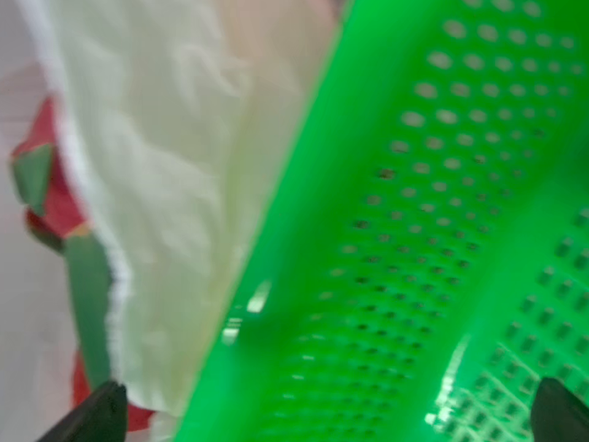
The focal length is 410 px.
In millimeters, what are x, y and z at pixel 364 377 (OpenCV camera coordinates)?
(27, 53, 157)

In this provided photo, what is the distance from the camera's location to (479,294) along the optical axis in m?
0.156

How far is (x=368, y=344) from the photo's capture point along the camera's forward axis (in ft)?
0.487

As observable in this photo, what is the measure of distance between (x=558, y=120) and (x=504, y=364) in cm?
8.7

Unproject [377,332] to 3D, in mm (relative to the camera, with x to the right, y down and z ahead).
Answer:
(30, 36, 147)

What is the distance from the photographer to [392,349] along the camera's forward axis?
0.156m

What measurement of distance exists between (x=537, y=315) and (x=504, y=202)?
0.042m

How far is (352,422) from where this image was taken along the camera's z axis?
168 mm

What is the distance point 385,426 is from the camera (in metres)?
0.177

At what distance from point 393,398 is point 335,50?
0.136 meters

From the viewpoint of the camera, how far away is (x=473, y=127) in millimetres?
116

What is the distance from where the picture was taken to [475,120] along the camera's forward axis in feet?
0.377

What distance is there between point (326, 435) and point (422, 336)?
0.050m

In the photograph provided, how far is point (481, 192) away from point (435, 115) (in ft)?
0.126

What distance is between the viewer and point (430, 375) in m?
0.171

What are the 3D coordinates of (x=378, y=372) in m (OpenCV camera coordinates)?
(0.032, 0.052, 0.159)

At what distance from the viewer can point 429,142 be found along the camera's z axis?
112 mm

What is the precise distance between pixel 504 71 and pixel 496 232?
0.058 metres
